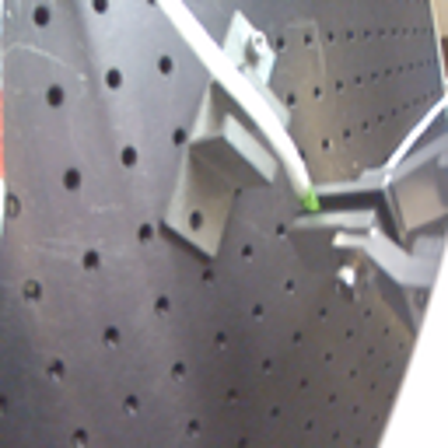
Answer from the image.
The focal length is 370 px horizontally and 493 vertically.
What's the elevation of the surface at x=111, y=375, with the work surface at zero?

around 0.0 cm

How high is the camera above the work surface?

around 14.0 cm

